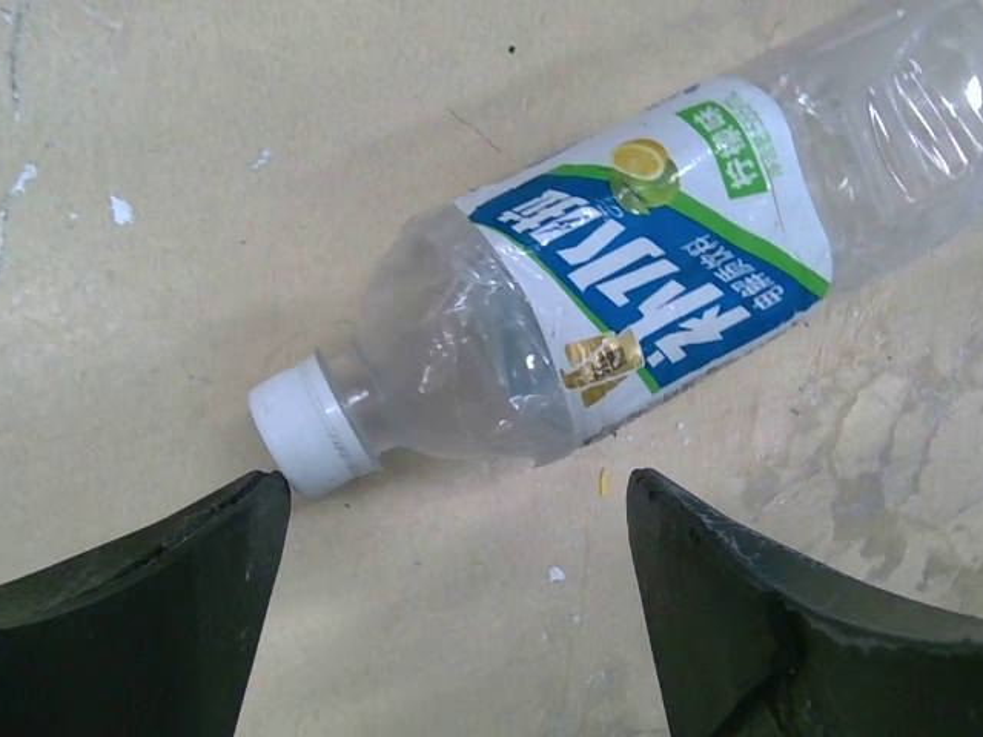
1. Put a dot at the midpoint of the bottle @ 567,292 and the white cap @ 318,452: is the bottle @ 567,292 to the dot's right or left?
Right.
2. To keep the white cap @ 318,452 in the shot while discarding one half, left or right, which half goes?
Right.
